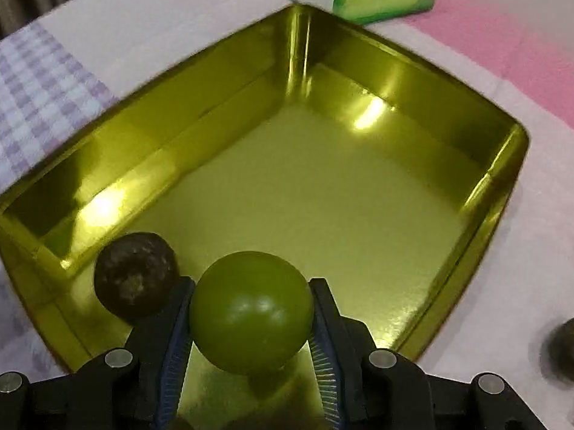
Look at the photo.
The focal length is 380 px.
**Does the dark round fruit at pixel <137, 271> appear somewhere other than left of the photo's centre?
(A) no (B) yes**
(A)

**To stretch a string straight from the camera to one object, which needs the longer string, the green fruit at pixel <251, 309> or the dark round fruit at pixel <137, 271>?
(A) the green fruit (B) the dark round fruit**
(B)

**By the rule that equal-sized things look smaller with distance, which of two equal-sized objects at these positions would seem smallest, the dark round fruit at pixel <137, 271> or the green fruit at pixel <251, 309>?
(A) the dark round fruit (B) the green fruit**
(A)

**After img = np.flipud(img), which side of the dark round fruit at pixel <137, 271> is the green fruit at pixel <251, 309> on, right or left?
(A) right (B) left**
(A)

